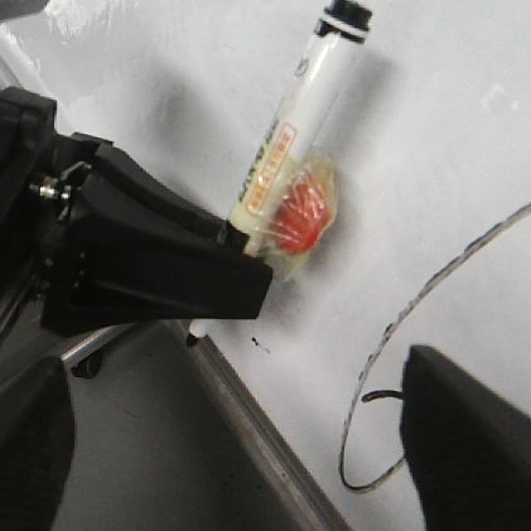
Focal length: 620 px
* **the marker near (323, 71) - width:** 1.5cm
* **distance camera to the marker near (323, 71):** 20.4cm
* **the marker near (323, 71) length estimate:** 8.5cm
